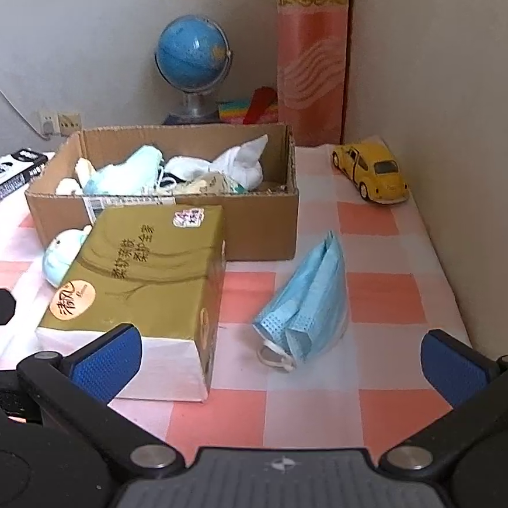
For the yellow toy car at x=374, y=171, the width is 5.2 cm.
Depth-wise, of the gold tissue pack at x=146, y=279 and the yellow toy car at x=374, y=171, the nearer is the gold tissue pack.
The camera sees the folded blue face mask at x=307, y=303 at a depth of 24.5 cm.
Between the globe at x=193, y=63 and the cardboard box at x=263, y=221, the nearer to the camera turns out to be the cardboard box.
